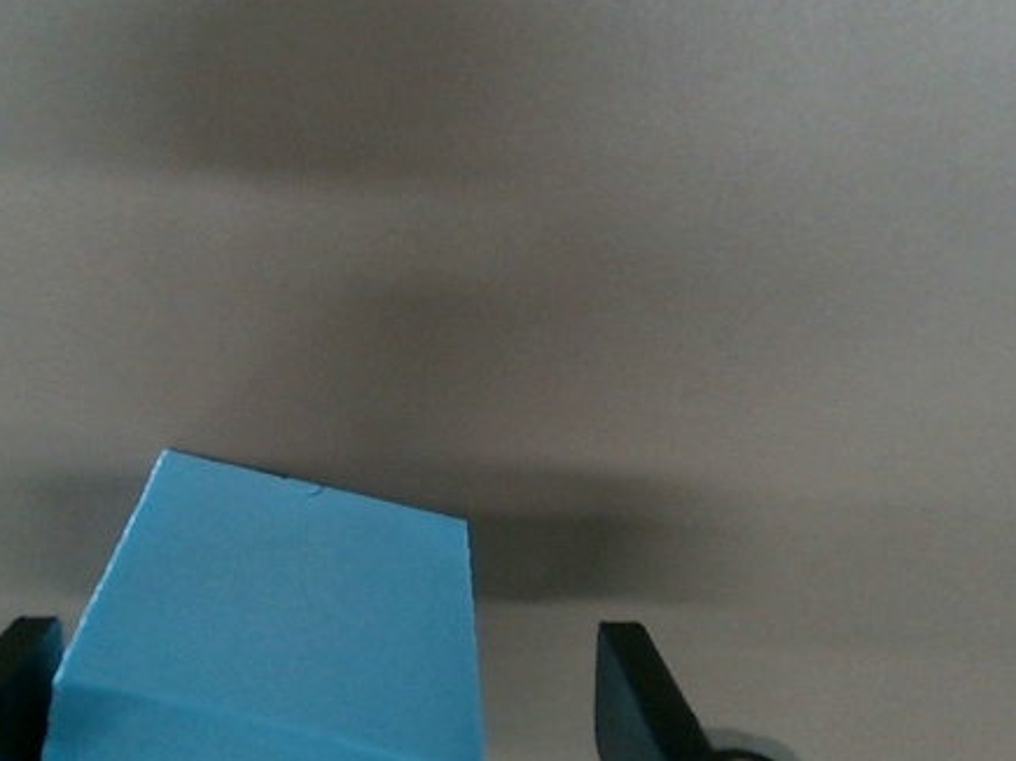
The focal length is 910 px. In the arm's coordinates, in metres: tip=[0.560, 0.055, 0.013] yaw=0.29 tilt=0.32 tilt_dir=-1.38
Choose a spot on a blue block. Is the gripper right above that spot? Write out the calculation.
Blue block: pixel (267, 664)
Going straight down, the gripper lands at: (339, 586)
Gap right in the image ≈ -0.006 m
Gap up in the image ≈ 0.022 m (as if seen from straight overhead; perspective puts the point's pixel below the landing spot)
Image right, in the arm's axes = (cos(yaw), sin(yaw)) = (cos(0.29), sin(0.29)) = (0.958, 0.286)
Image up, in the arm's axes = (-sin(yaw), cos(yaw)) = (-0.286, 0.958)
Move = gap right × image right + gap up × image up = -0.006 × (0.958, 0.286) + 0.022 × (-0.286, 0.958) = (-0.012, 0.019) m
Goal = tip + move = (0.560, 0.055) + (-0.012, 0.019) = (0.548, 0.074) m
Distance to move = √((-0.012)² + 0.019²) = 0.022 m
Lined up (within 0.02 m)? 0.022 ≥ 0.02, so no
